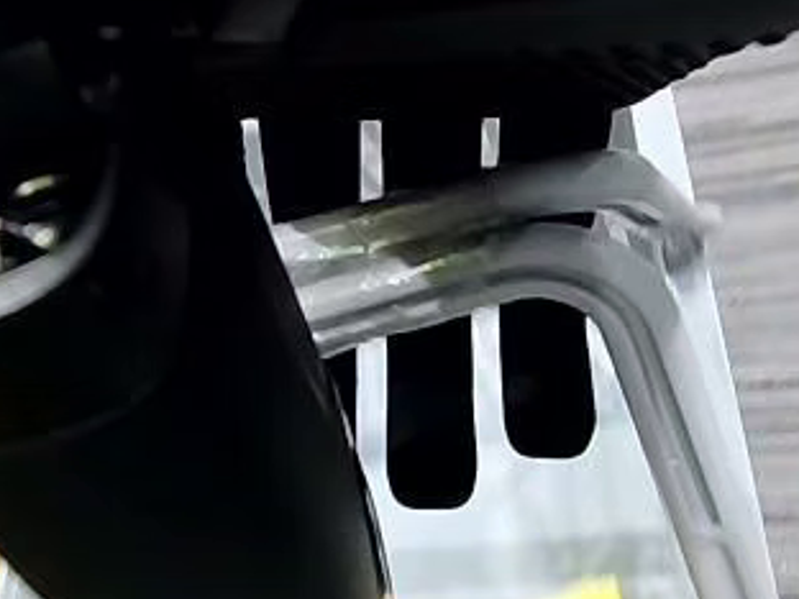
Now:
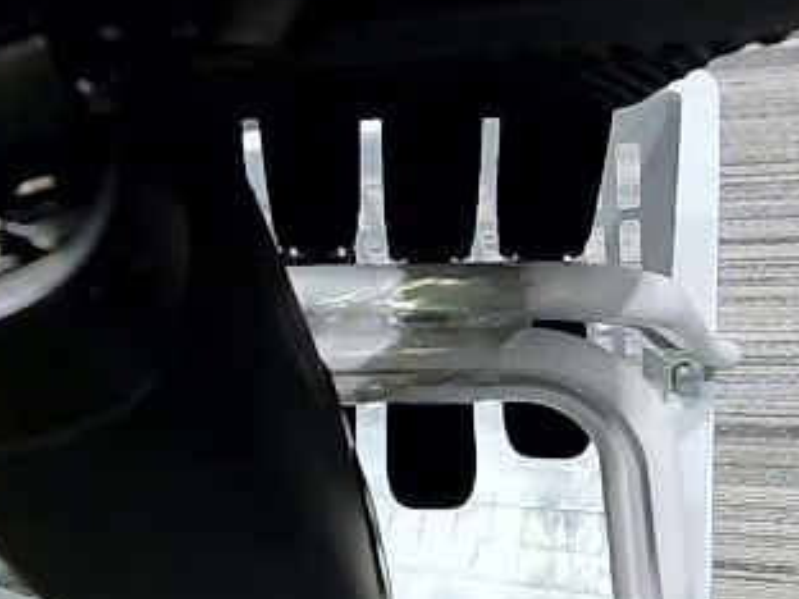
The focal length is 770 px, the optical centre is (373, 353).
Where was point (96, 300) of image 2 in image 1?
on the gripper
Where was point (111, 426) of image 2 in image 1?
on the gripper
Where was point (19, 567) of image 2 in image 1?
on the gripper
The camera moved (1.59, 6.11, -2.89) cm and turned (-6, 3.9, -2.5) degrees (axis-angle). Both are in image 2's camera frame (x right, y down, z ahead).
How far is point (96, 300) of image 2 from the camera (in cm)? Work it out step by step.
Match in image 1: it moves with the camera, so can't triangulate
Depth by eye ≈ 6.0 cm
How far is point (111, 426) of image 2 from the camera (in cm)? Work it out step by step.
Match in image 1: it moves with the camera, so can't triangulate
Depth by eye ≈ 6.6 cm
